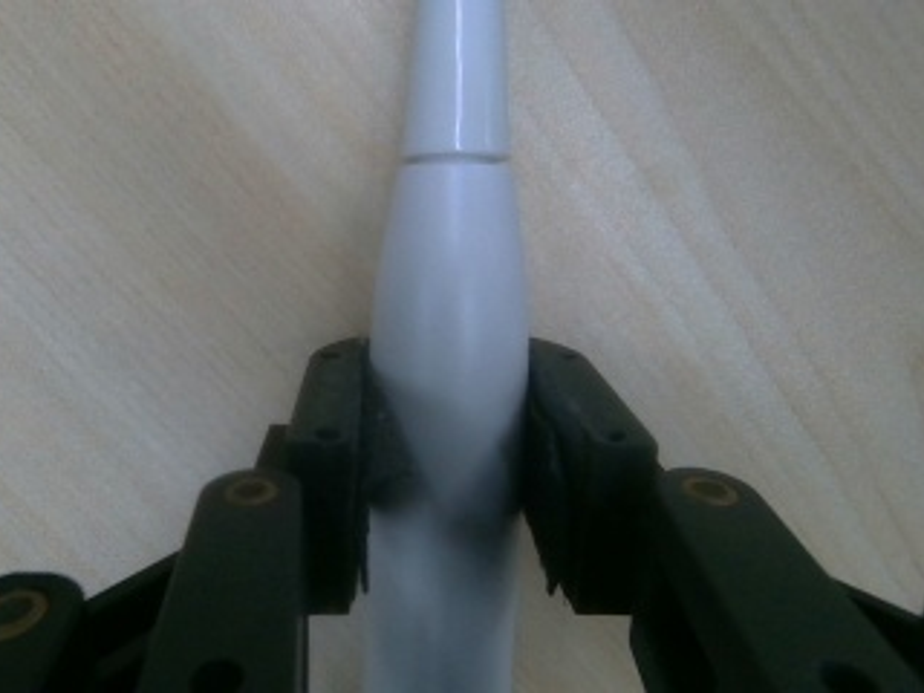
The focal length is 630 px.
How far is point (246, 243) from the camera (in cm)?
11.1
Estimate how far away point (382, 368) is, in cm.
8.6
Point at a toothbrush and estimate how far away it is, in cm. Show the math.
Position in the image: (449, 319)
Endpoints: (370, 345), (526, 347)
Span in the image = sqrt((526 - 370)^2 + (347 - 345)^2) = 156 px
True span: about 2.1 cm
Distance from the camera = focal length * true span / span in the image = 630 * 2.1 / 156 = 8.5 cm
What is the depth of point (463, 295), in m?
0.080
